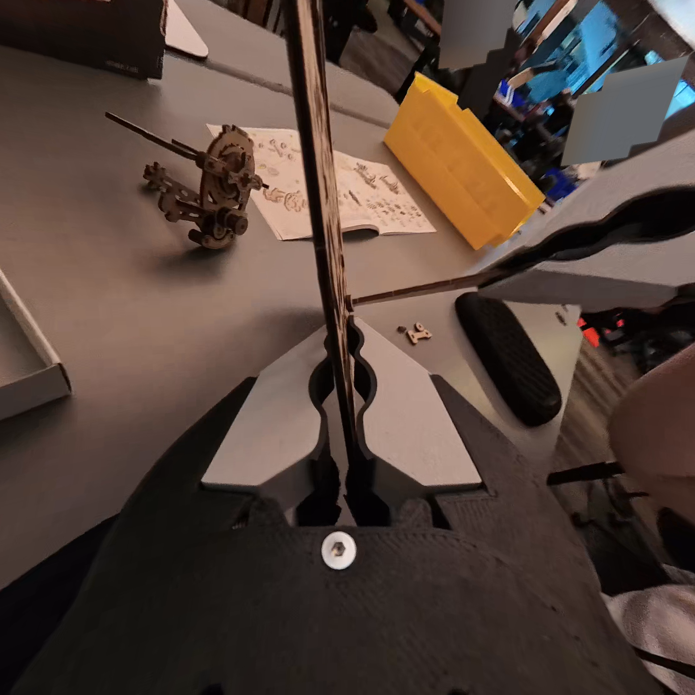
How far into the scene is the spot at pixel (286, 498), counting from the camera? Roughly is fine.
7 centimeters
How far into the scene is the spot at pixel (282, 423), counting from the camera? Roughly is fine.
8 centimeters
How far into the scene is the spot at pixel (393, 92), counting from the camera? Roughly is fine.
380 centimeters
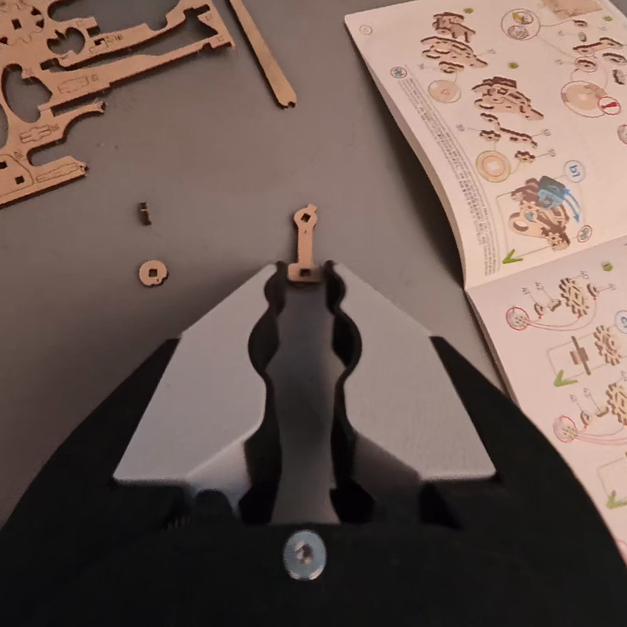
How far into the scene is the spot at pixel (505, 496), counting from the camera? Roughly is fine.
6 centimeters
How far into the scene is the spot at pixel (592, 376), counting from the camera? Roughly is fine.
16 centimeters
How far into the scene is the spot at pixel (320, 211), counting from the camera? Roughly is fine.
16 centimeters
